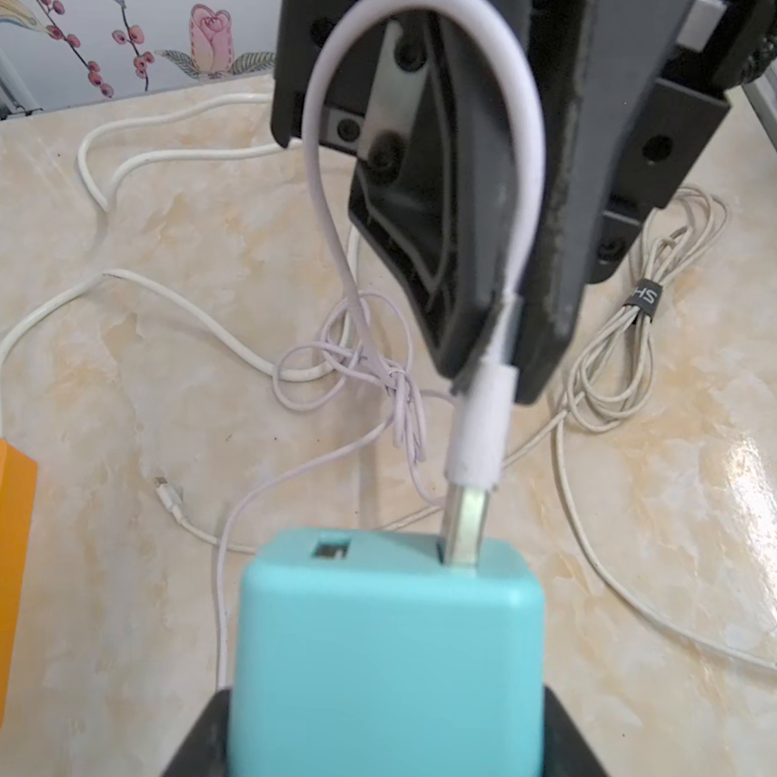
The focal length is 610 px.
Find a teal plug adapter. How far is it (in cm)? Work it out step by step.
Position in the image: (390, 650)
Edges: (229, 730), (542, 741)
Apparent size = √((542 − 229)² + (741 − 730)²) = 313 px
Real size ≈ 3.7 cm
Distance = focal length × real size ÷ apparent size = 610 × 3.7 ÷ 313 = 7.2 cm
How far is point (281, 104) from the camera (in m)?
0.14
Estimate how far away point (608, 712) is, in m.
0.29
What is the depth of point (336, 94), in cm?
14.0
